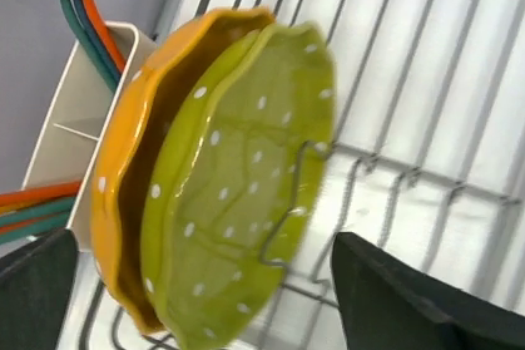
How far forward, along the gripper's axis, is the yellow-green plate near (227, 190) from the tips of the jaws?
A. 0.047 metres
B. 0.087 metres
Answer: B
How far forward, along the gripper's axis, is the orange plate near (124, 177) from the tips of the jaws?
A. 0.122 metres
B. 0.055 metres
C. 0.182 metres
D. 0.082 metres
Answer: B
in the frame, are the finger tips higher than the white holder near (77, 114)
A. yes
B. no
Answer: B
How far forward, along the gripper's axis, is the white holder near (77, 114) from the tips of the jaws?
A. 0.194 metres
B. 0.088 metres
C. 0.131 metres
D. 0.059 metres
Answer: C
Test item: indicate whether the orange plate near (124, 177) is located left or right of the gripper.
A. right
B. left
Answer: B
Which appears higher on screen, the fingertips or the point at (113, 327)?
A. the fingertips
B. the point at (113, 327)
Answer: A
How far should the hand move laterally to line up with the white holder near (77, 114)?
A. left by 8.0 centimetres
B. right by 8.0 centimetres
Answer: A
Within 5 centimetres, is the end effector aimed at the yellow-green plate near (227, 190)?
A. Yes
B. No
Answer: B
